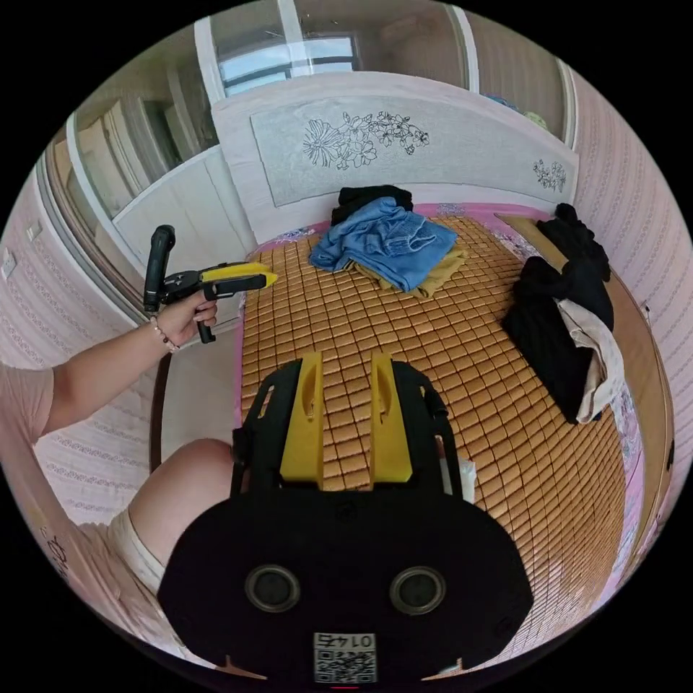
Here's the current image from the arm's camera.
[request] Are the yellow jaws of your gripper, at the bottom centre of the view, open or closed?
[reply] Open
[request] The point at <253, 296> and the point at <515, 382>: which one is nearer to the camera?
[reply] The point at <515, 382>.
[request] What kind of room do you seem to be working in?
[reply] A bedroom
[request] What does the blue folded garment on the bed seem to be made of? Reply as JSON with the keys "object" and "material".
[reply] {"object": "blue folded garment", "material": "denim-like fabric"}
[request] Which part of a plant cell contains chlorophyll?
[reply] The chloroplasts
